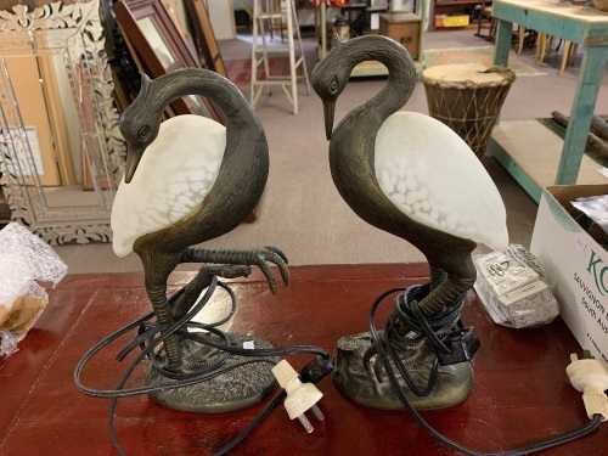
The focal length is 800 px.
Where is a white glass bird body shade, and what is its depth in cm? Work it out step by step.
Position in the image: (438, 179)
Endpoints: (382, 125), (507, 246)
Apparent span = √((507 - 382)² + (246 - 125)²) = 174 px
Real span ≈ 16.8 cm
Distance from the camera = focal length × real span / apparent span = 800 × 16.8 / 174 = 77.2 cm
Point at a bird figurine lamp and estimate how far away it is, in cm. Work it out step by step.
Position in the image: (415, 210)
Endpoints: (378, 35), (433, 407)
Apparent span = √((433 - 378)² + (407 - 35)²) = 376 px
Real span ≈ 36.9 cm
Distance from the camera = focal length × real span / apparent span = 800 × 36.9 / 376 = 78.5 cm
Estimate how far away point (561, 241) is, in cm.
100.2
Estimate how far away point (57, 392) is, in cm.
94.3
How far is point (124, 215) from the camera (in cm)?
81.8
